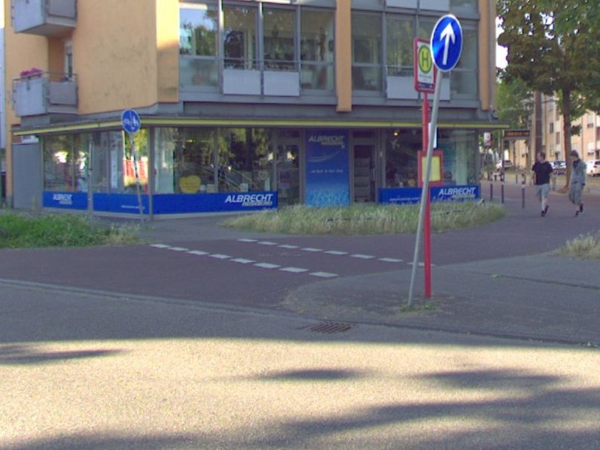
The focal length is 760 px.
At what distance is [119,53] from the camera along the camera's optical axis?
74.4ft

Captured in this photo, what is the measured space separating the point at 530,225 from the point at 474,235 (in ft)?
7.75

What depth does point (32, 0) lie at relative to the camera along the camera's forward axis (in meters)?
24.6

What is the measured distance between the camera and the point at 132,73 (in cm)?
2203

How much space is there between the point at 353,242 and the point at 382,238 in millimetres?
1012

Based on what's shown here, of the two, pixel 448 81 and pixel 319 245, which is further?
pixel 448 81

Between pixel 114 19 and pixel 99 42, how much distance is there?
3.77 ft

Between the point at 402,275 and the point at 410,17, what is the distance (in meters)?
13.5

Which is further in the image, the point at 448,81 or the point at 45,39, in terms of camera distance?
the point at 45,39

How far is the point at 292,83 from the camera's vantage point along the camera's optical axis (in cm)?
2137

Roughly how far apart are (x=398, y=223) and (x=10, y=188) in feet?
57.6

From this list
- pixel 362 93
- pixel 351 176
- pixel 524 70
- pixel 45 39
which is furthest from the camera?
pixel 524 70

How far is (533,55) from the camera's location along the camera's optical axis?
3034 centimetres

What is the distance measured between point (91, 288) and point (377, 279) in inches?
154

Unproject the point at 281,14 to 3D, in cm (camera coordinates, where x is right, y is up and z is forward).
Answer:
(-55, 618, 2253)

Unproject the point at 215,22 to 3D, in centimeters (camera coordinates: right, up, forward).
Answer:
(-245, 577, 2202)

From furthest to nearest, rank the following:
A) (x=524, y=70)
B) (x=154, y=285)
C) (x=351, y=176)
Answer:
(x=524, y=70) > (x=351, y=176) > (x=154, y=285)

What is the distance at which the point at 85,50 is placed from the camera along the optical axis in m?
24.3

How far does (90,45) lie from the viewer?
2405 cm

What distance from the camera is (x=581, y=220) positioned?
61.3 feet

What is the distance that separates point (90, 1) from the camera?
23887 millimetres

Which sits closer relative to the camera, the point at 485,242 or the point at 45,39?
the point at 485,242

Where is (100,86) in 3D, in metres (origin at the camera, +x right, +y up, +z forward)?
(-6.08, 4.14, 23.61)
